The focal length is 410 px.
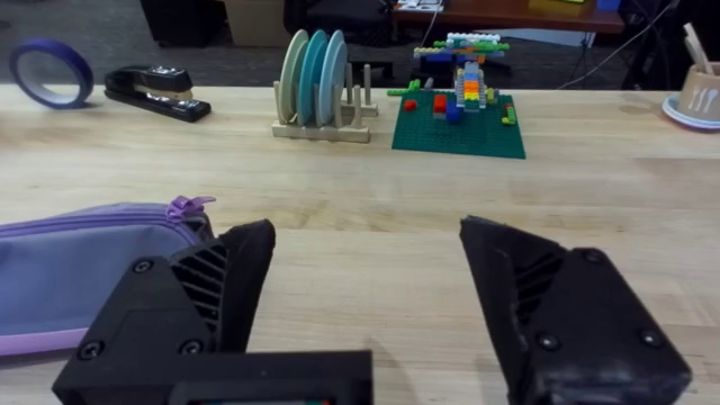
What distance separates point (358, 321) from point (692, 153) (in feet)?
1.503

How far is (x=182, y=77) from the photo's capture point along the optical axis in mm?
550

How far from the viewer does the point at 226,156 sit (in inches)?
19.91

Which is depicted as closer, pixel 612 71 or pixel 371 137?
pixel 371 137

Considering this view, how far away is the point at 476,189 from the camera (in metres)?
0.450

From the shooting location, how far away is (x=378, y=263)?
1.219 feet

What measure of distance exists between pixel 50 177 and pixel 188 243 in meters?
0.301

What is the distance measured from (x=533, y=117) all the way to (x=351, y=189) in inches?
11.39

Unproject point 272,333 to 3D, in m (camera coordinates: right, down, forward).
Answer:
(-0.072, 0.107, 0.320)

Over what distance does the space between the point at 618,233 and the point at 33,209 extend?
0.596m

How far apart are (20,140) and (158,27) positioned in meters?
3.209

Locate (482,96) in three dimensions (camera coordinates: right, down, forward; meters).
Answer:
(0.134, -0.115, 0.471)

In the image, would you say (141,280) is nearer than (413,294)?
Yes

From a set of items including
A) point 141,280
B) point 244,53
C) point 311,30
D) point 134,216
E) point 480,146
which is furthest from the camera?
point 244,53

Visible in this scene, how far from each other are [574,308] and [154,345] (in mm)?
115

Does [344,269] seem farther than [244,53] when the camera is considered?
No

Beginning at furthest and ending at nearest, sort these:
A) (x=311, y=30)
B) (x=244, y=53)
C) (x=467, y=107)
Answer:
1. (x=244, y=53)
2. (x=311, y=30)
3. (x=467, y=107)

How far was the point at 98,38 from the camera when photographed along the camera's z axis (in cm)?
353.7

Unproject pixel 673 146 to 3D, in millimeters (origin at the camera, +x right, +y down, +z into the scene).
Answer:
(381, -61, 507)

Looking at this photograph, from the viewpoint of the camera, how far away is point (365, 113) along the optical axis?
57.4 cm

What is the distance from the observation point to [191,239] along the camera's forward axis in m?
0.305

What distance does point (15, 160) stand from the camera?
0.507 metres

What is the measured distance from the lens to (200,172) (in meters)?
0.482
